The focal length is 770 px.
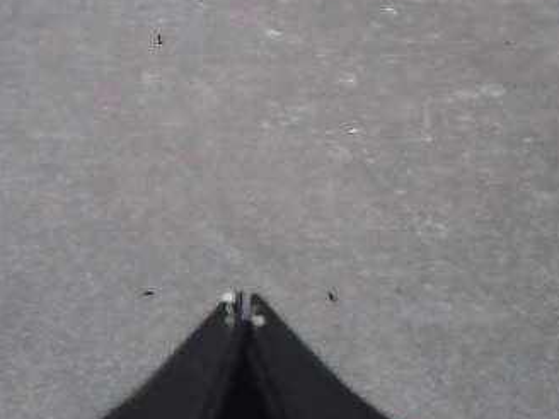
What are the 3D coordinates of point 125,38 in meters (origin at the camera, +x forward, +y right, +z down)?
(0.504, -0.102, -0.114)

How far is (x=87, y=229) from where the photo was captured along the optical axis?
34.0 cm

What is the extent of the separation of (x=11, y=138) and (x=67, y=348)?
6.13 inches

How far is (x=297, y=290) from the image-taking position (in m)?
0.318

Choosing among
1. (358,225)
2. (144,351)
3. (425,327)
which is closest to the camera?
(144,351)

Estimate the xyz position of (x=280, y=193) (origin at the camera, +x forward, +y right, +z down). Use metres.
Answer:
(0.373, 0.000, -0.008)

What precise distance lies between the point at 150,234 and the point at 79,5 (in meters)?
0.274

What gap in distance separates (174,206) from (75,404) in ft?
0.383

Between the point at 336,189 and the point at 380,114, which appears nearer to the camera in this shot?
the point at 336,189

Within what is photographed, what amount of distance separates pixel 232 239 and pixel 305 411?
251 millimetres

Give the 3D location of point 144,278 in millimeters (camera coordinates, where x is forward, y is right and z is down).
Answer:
(317, -56, 28)

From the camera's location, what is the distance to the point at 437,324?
0.308 metres

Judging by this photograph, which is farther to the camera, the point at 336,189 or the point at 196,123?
the point at 196,123

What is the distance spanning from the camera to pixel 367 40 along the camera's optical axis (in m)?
0.528

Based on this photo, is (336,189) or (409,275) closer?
(409,275)

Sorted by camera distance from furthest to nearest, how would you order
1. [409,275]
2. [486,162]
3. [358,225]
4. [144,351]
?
[486,162] > [358,225] > [409,275] > [144,351]

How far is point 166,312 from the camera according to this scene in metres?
0.303

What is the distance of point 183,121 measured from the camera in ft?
1.382

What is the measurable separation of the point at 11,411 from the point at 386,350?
0.135m

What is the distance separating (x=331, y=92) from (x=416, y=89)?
53 mm

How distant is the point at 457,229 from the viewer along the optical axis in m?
0.358

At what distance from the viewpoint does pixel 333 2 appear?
58.0 cm

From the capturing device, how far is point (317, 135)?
41.9cm
